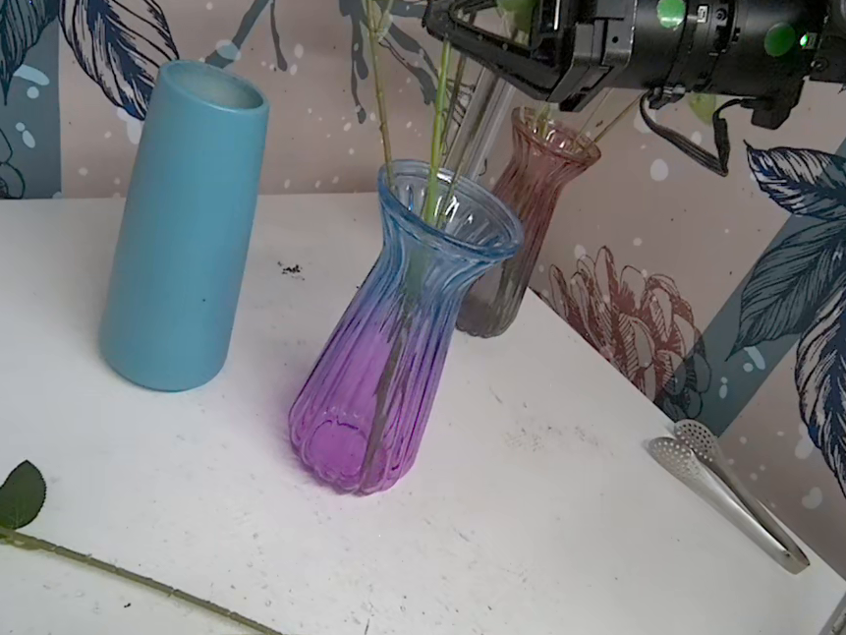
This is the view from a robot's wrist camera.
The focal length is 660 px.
Q: Could a parallel gripper set to 0.12 meters close around the plain blue vase at [178, 268]? (yes/no)
A: yes
Q: Where along the depth axis is the plain blue vase at [178, 268], counting from the camera? Answer in metres.
A: 0.459 meters
